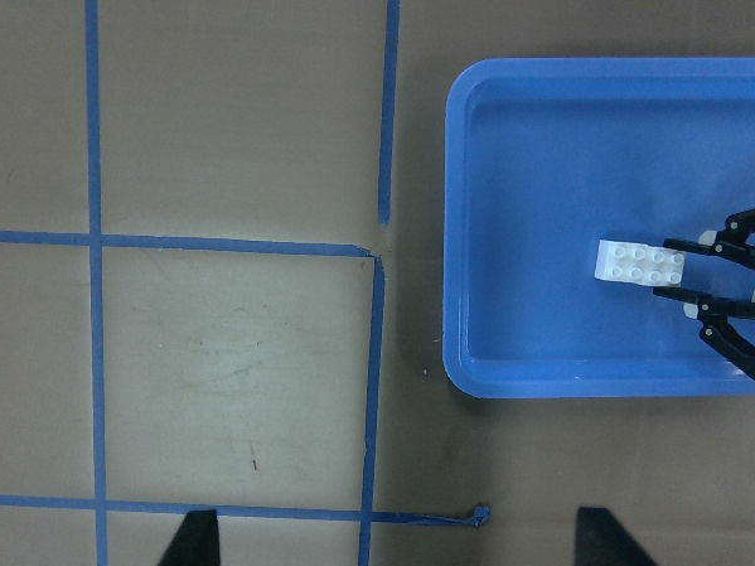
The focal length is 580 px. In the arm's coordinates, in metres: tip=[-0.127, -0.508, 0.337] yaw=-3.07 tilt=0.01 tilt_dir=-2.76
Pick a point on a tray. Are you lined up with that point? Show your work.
Tray: at (574, 151)
Where the gripper would land: (369, 327)
Offset right in the picture ≈ 0.171 m
Offset up in the picture ≈ 0.143 m
Picture right, in the arm's axes = (cos(yaw), sin(yaw)) = (cos(-3.07), sin(-3.07)) = (-0.997, -0.072)
Picture up, in the arm's axes = (-sin(yaw), cos(yaw)) = (0.072, -0.997)
Move = offset right × picture right + offset up × picture up = 0.171 × (-0.997, -0.072) + 0.143 × (0.072, -0.997) = (-0.160, -0.155) m
Target = tip + move = (-0.127, -0.508) + (-0.160, -0.155) = (-0.287, -0.663) m
Distance to move = √((-0.160)² + (-0.155)²) = 0.223 m
Lined up (within 0.02 m)? 0.223 ≥ 0.02, so no
